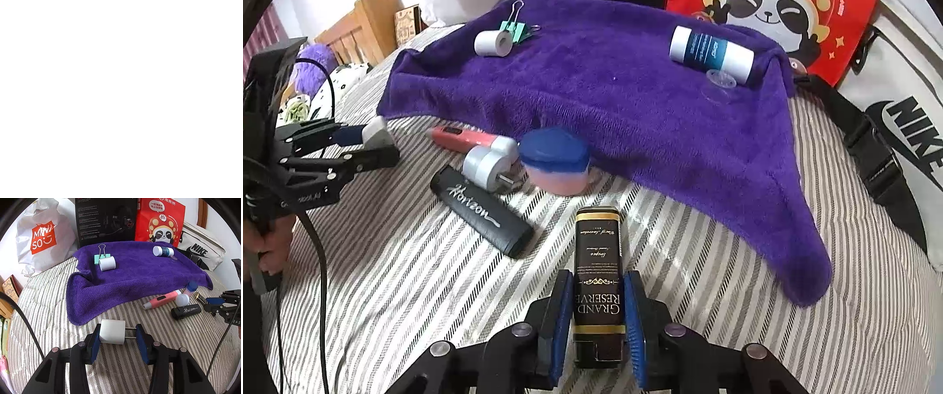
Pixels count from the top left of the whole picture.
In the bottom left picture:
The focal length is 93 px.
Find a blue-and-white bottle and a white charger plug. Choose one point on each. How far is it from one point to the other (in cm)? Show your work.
Blue-and-white bottle: at (163, 251), depth ≈ 24.3 cm
White charger plug: at (112, 332), depth ≈ 9.9 cm
Gap in the image plane ≈ 25.3 cm
Depth gap = 24.3 − 9.9 = 14.4 cm
Distance = √(gap in the image plane² + depth gap²) = √(25.3² + 14.4²) = 29.1 cm
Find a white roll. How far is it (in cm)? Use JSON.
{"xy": [107, 263], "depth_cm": 18.1}
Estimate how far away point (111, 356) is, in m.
0.102
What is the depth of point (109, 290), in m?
0.123
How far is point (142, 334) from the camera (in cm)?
9.1
